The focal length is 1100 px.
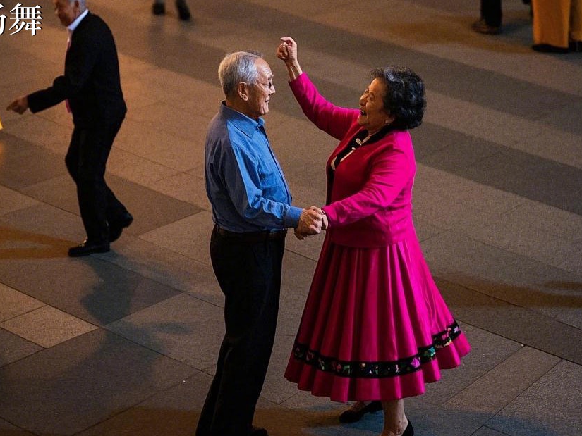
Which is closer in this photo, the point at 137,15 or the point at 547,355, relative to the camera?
the point at 547,355

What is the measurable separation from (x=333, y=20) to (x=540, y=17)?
6.96 ft

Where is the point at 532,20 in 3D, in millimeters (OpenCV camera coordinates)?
(2540, -2081, 11492)

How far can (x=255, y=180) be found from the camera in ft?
15.0

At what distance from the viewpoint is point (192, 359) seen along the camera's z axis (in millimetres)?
5731

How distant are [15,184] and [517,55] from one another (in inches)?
210

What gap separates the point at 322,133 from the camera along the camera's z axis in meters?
8.76

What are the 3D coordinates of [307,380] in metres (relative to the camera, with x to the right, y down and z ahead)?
(0.07, 0.72, 4.89)

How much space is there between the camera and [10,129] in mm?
8647

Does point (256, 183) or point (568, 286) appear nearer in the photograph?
point (256, 183)

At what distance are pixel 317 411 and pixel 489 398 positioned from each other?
2.86ft

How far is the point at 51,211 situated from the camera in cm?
741

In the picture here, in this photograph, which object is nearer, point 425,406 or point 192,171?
point 425,406

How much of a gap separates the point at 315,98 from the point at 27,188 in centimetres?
319

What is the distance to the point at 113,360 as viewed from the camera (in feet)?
18.7

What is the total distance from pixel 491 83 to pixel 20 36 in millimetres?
4508

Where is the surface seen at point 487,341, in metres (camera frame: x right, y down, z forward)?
(1.07, 0.68, 6.02)

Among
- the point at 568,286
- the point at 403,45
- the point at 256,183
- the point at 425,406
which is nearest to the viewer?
the point at 256,183

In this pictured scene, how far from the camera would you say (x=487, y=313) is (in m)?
6.32

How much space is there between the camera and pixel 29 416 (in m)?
5.19

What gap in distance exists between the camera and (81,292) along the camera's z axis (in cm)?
640

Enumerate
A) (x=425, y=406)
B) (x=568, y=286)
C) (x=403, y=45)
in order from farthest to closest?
(x=403, y=45) > (x=568, y=286) > (x=425, y=406)

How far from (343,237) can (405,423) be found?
931mm
